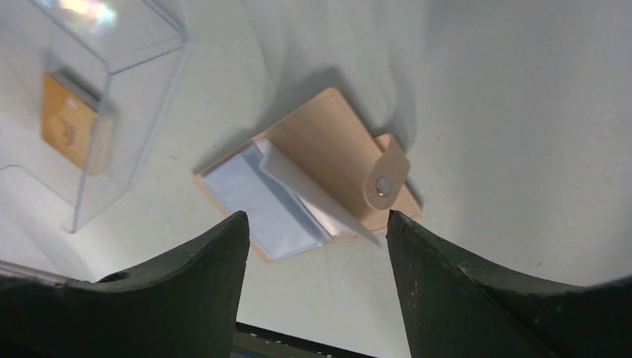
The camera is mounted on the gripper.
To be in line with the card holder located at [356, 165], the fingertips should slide 0.025 m right.
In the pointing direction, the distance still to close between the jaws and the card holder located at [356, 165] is 0.058 m.
